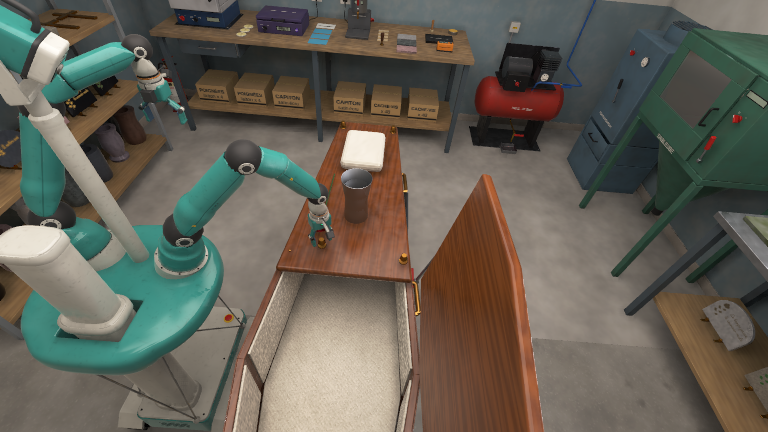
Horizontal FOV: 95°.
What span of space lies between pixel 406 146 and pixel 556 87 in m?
1.378

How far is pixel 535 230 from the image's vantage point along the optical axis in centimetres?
267.4

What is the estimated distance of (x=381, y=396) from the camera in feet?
4.207

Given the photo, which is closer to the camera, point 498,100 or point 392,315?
point 392,315

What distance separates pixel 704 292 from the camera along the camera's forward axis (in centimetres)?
237.8

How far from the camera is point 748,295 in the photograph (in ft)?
6.725

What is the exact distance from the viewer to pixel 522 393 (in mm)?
555

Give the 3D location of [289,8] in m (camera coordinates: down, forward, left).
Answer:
(-1.633, 2.810, 0.744)

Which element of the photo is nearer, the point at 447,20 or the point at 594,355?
the point at 594,355

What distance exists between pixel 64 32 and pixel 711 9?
4178 millimetres

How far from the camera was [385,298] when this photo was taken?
1562 millimetres

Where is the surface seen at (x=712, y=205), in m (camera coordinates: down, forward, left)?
(-0.070, 2.381, -2.191)

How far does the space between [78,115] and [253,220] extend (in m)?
1.233

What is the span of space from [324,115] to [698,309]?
9.642 ft

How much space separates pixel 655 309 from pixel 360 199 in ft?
6.967

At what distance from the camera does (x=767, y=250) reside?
4.881ft

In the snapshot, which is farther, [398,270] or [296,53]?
[296,53]

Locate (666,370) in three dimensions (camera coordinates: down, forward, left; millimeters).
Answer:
(861, 1990, -1575)

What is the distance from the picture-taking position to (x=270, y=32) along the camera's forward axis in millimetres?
2725

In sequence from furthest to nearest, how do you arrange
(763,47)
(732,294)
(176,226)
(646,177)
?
(646,177), (732,294), (763,47), (176,226)

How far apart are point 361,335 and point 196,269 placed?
0.662 m

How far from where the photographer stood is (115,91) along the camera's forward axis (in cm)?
248.6

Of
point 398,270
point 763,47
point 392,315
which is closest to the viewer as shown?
point 398,270
